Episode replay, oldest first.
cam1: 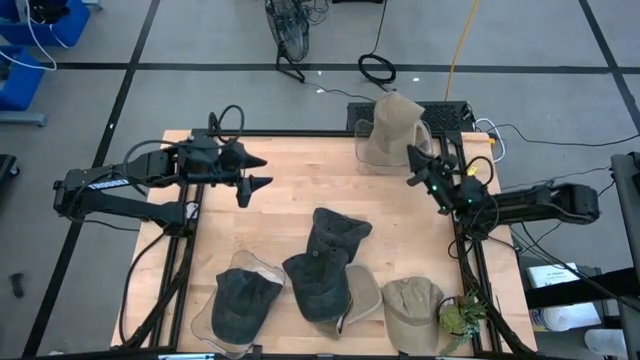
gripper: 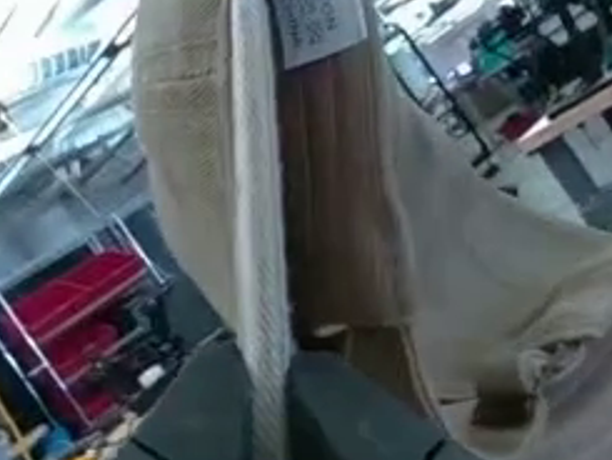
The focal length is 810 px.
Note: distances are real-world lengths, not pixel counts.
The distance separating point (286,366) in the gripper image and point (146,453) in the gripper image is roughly 0.1 feet.
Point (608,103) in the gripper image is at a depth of 9.7 feet.
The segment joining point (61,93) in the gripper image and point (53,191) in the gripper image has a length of 2.1 feet.
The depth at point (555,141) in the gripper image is 10.8 feet.
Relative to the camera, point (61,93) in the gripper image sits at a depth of 16.4 feet.
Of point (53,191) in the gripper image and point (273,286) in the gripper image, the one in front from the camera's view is point (273,286) in the gripper image.
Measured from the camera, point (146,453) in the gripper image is 0.2 feet away.
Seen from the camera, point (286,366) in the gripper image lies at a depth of 0.3 feet.
